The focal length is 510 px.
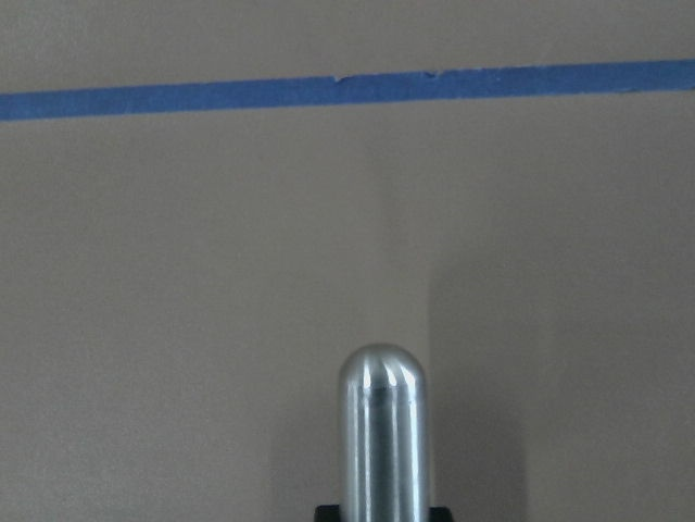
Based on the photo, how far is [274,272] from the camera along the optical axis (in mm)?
181

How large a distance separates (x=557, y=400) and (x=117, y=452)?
0.164 metres

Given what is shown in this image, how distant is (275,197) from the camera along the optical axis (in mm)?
179

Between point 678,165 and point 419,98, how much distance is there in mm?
89

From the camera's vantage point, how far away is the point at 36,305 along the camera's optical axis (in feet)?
0.626

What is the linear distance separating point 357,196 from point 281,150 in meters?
0.031

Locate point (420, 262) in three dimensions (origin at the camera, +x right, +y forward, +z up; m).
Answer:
(0.025, 0.177, 0.000)

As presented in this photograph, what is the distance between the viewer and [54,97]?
7.23 inches

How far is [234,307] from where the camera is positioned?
184 mm

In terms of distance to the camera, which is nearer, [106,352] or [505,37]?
[505,37]

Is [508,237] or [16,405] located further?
[16,405]

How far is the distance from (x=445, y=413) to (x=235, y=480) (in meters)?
0.082

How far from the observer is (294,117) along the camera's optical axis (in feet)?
0.579

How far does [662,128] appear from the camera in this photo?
0.167m

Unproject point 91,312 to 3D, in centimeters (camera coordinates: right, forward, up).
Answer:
(-9.6, 18.9, -1.8)

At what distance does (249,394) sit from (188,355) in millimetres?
27

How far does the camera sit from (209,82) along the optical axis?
0.178 metres

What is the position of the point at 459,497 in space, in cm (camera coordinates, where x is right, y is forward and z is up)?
(4.1, 18.3, -8.5)

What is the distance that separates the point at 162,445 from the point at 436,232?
129mm

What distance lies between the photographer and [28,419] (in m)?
0.195
